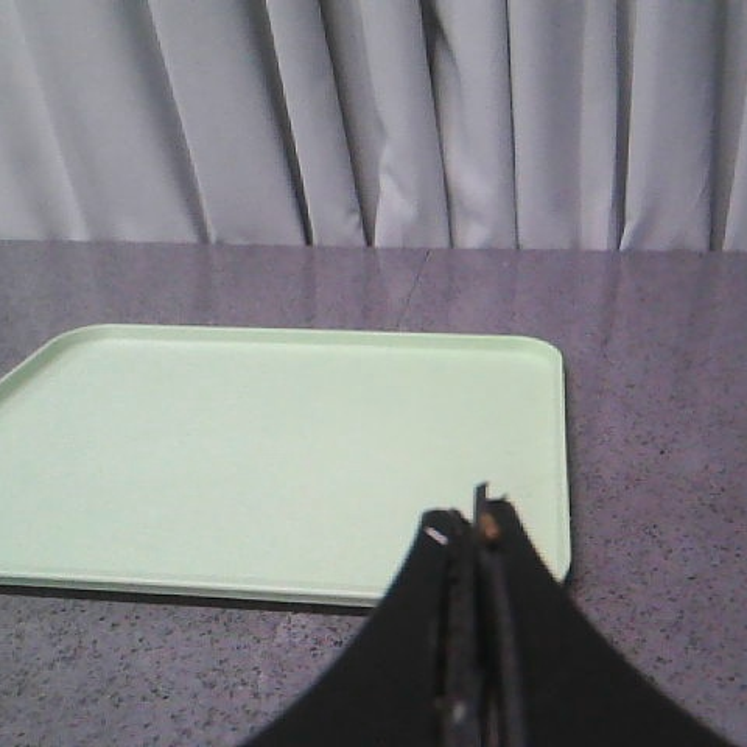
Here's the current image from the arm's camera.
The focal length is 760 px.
<question>how far do I still have to push forward to be even with the light-green tray at [260, 452]
(A) 0.573 m (B) 0.158 m (C) 0.083 m (D) 0.300 m</question>
<answer>D</answer>
<question>right of the claw: the light-green tray at [260, 452]?
(A) Yes (B) No</question>
<answer>B</answer>
